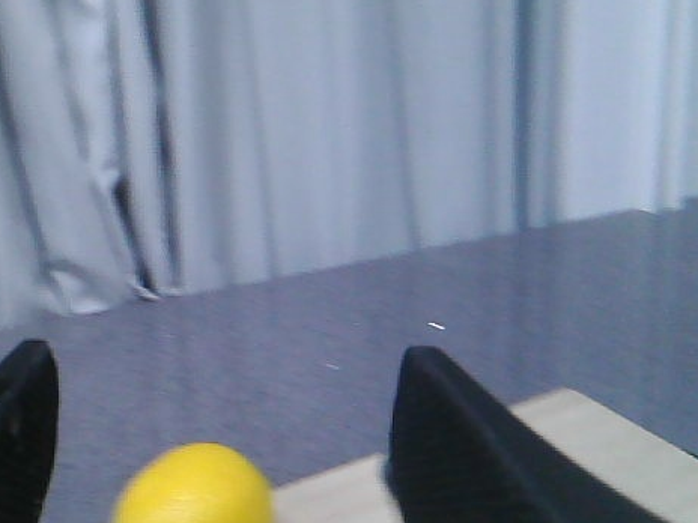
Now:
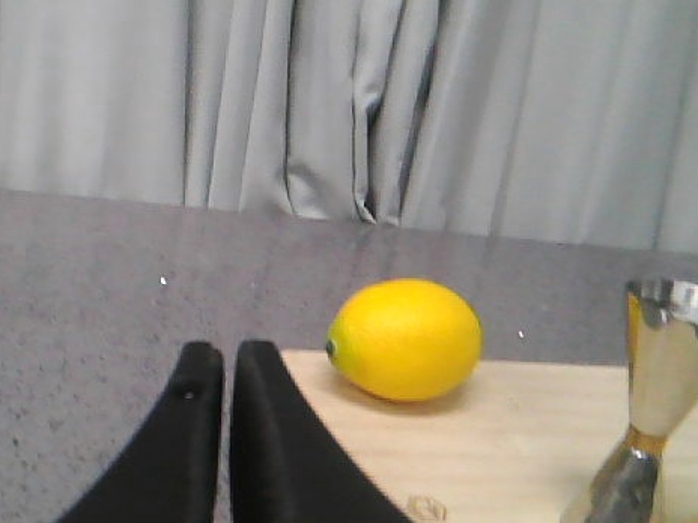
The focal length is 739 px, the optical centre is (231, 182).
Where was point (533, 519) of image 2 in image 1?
out of view
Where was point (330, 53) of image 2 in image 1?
[53, 141]
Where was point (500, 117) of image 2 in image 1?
[247, 152]
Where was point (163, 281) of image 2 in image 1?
out of view
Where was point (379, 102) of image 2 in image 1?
[122, 177]
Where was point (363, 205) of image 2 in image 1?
[138, 284]
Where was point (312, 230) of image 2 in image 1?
[88, 332]
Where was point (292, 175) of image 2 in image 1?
[56, 272]
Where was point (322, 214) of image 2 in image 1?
[100, 304]
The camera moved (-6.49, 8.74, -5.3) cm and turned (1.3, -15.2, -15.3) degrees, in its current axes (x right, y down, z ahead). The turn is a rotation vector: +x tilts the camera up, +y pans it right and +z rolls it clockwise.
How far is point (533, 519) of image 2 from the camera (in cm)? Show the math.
Same point in image 1: out of view, so can't triangulate
Depth by eye ≈ 33.1 cm
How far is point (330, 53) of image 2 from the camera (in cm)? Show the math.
Same point in image 1: (53, 141)
Lens distortion: small
Corrected for the turn = (53, 141) rotated by (-1.3, 15.2, 15.3) degrees = (265, 140)
Parallax in y = 140 - 53 = 87 px
Pixels from centre = 140 - 182 = -42 px
Depth = (focal length · move down - pixels from centre · move ahead) / parallax = (739 · 8.74 - (-42) · (-5.3)) / 87 = (6458.86 - 222.6) / 87 = 6236.26 / 87 = 71.7 cm
